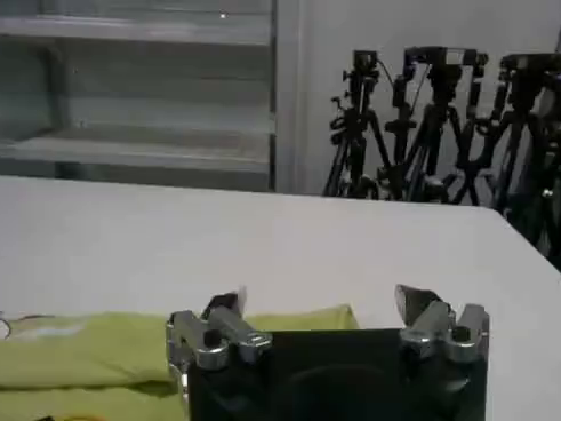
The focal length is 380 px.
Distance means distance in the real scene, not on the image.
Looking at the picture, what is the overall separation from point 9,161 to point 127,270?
3.966 ft

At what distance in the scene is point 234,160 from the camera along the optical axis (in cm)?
118.4

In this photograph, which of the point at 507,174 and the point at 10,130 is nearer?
the point at 507,174

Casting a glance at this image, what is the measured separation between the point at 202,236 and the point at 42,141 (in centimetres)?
110.6

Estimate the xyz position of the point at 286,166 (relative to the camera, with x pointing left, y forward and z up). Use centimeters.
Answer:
(-2.4, 141.2, 16.2)

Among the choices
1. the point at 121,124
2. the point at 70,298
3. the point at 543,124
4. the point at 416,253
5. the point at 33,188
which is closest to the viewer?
the point at 70,298

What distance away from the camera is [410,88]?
1.396m

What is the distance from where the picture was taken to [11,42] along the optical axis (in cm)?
137.2

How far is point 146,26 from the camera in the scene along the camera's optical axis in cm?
109.4

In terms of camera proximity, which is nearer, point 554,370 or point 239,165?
point 554,370

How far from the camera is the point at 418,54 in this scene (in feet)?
3.667

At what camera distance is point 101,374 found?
0.982ft

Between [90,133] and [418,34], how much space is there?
1.325 meters

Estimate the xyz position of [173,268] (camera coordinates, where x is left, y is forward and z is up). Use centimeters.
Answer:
(12.6, 46.0, -6.8)

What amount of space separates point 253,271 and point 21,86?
1.385 m

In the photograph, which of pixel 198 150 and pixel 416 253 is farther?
pixel 198 150

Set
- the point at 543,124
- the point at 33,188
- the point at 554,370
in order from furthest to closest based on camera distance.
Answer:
the point at 543,124
the point at 33,188
the point at 554,370

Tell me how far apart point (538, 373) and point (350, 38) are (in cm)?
147.3

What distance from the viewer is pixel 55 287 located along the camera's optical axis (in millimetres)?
422

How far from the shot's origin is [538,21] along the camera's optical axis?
1.422m

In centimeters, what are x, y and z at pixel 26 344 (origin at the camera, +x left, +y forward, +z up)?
(21.1, 33.3, -11.2)

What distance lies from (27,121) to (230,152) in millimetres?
775

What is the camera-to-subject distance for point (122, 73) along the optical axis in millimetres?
1516
